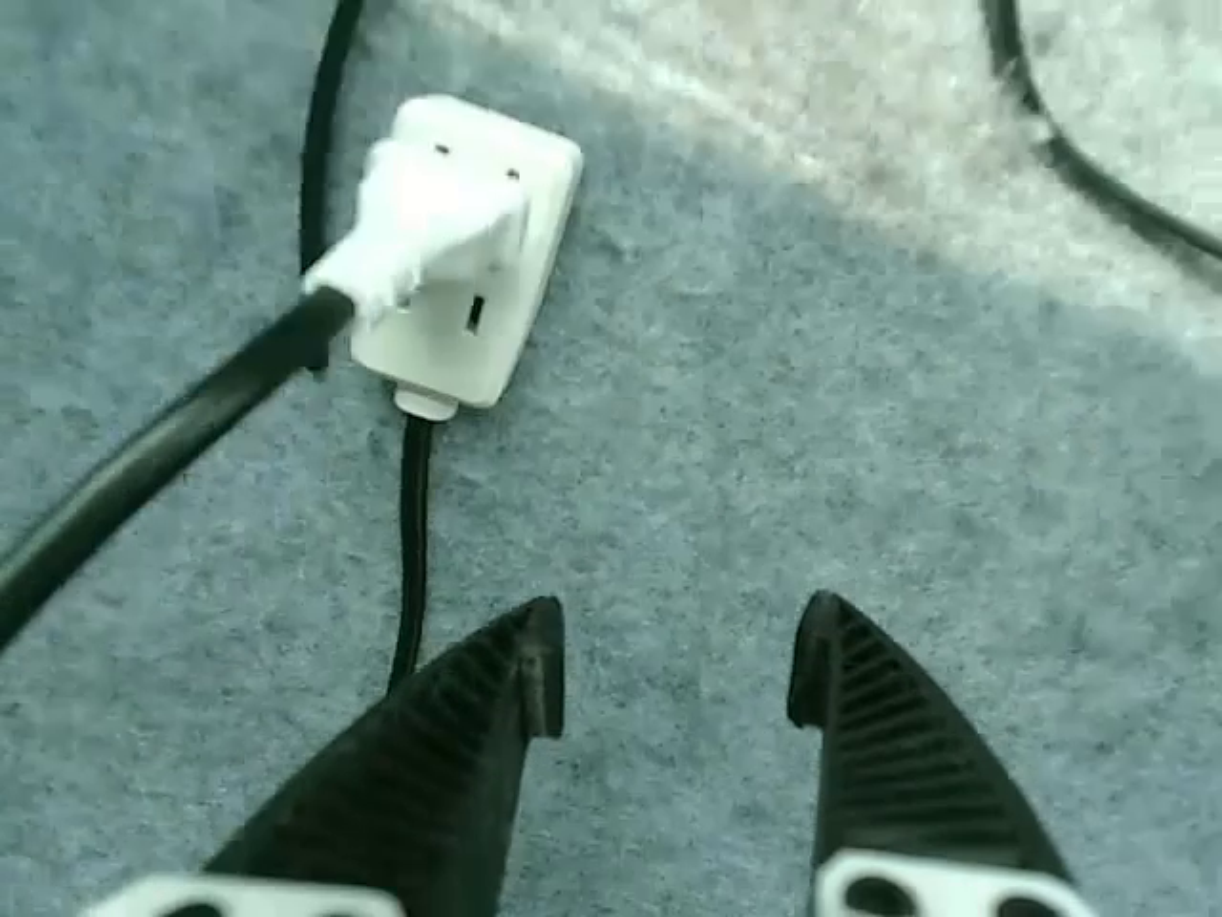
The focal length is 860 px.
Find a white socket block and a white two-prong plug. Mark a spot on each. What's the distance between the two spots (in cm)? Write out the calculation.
White socket block: at (451, 344), depth ≈ 15.9 cm
White two-prong plug: at (443, 262), depth ≈ 13.0 cm
Gap in the image plane ≈ 1.0 cm
Depth gap = 15.9 - 13.0 = 2.9 cm
Distance = sqrt(gap in the image plane^2 + depth gap^2) = sqrt(1.0^2 + 2.9^2) = 3.1 cm
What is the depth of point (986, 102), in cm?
15.7
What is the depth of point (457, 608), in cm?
18.7
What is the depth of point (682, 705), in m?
0.195
